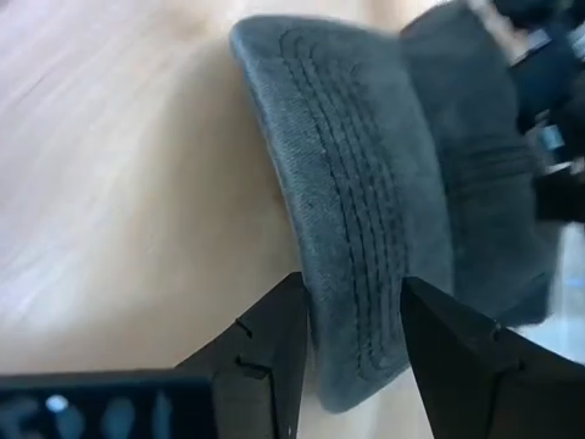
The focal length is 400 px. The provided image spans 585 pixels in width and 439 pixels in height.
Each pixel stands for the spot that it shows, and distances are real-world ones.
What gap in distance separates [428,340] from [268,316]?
0.04 meters

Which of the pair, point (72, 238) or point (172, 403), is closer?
point (172, 403)

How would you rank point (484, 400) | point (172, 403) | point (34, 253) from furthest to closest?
point (34, 253), point (484, 400), point (172, 403)

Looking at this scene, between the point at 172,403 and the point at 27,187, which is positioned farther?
the point at 27,187

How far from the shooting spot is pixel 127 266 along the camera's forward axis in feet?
0.43

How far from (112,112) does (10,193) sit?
4.0 centimetres

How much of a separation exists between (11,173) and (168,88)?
0.06 meters

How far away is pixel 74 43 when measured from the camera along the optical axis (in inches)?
5.09

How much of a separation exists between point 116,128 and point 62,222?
35 millimetres

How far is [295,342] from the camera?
0.08 metres

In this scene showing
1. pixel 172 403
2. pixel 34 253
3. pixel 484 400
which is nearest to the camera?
pixel 172 403

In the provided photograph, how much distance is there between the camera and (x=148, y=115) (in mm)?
143

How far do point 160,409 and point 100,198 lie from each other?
4.14 inches

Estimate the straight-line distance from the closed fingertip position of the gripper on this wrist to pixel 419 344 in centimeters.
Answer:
2.3

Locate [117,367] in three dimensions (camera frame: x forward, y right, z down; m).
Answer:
(0.123, -0.053, 0.045)

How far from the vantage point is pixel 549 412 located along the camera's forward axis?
4.7 centimetres

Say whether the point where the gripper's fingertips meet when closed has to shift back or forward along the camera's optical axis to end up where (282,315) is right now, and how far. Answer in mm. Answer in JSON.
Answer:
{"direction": "back", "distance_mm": 29}

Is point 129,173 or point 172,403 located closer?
point 172,403

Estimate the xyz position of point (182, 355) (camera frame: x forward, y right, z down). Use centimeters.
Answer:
(13.8, -3.8, 4.7)

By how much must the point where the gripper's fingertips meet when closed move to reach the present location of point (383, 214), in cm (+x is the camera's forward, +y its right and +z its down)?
(1.6, 1.0, -2.2)

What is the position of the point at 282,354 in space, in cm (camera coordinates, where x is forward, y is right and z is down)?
(6.9, -0.2, 2.3)

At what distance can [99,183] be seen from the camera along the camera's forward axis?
0.420ft

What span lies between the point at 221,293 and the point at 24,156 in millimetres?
75

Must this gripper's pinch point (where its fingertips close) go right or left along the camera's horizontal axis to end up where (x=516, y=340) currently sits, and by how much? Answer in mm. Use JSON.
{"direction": "right", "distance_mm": 21}

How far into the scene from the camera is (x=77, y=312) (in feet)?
0.39

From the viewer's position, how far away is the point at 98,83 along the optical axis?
13.2 centimetres

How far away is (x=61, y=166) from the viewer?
121 mm
